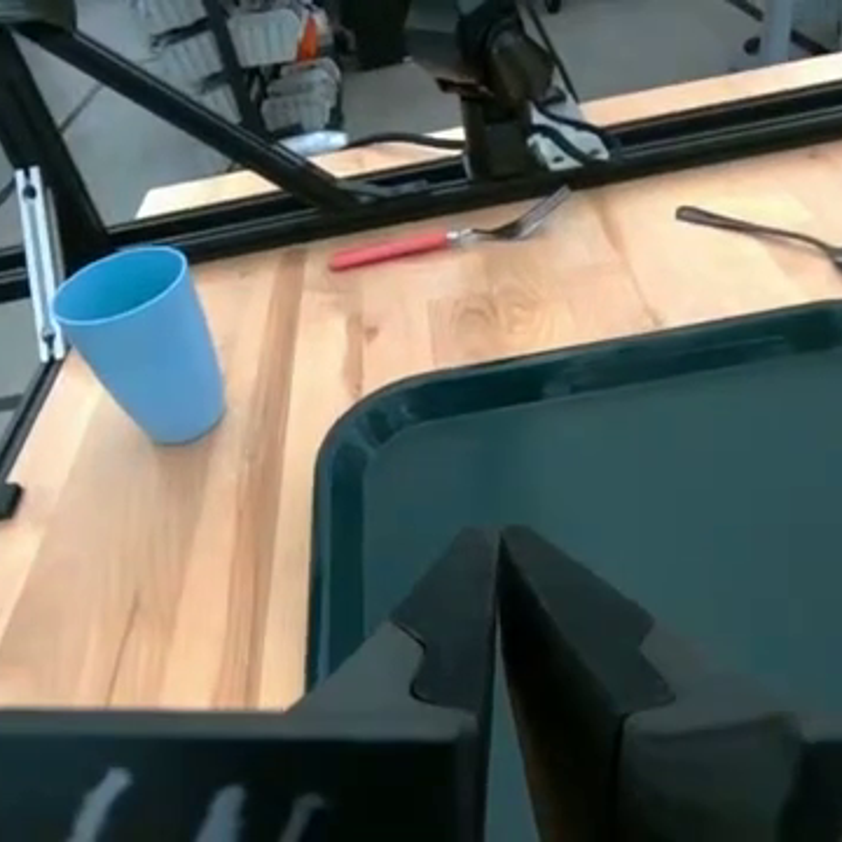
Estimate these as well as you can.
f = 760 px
**Question:** For someone being photographed and looking back at this camera, is the cup seen at (129,316) on their left or right?
**Answer:** Right

**Question:** Which way, left or right, is the wrong direction to pan the camera to centre the tray seen at (812,468)?
**Answer:** Left

